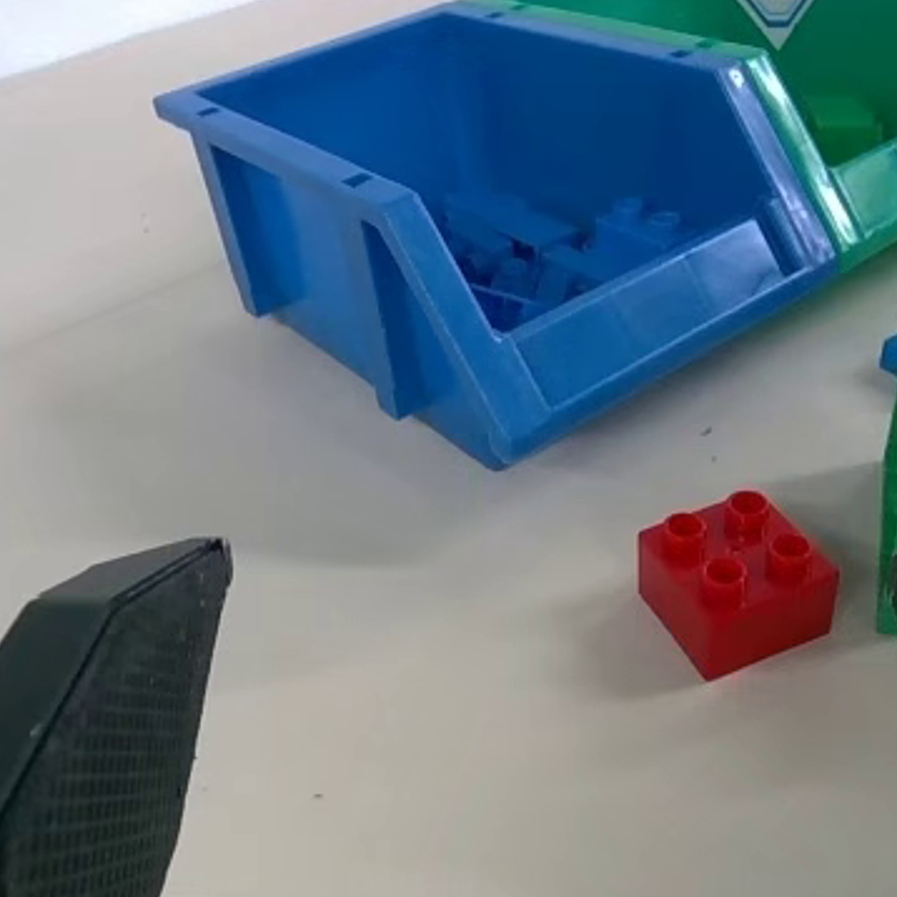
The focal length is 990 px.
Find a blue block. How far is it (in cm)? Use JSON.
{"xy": [467, 114], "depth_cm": 36.0}
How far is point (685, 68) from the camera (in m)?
0.278
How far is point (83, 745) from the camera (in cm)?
6.7
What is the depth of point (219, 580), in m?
0.097
